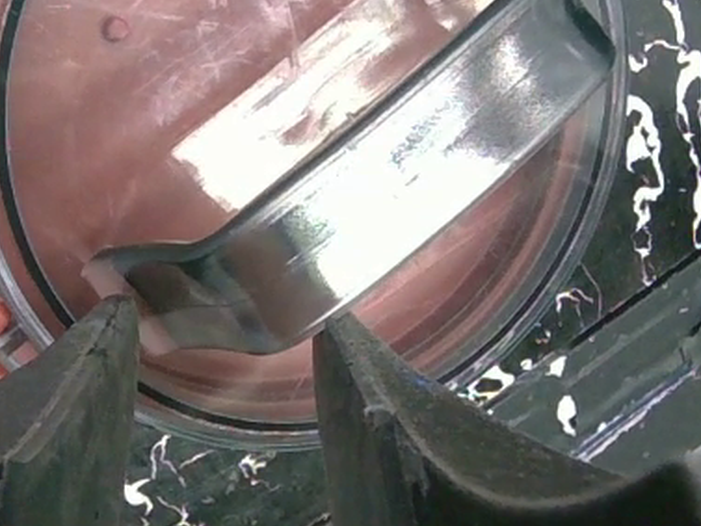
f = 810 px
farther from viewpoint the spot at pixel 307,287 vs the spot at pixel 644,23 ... the spot at pixel 644,23
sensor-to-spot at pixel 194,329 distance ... 147 mm
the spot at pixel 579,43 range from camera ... 144 mm
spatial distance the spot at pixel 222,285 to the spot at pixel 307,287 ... 15 mm
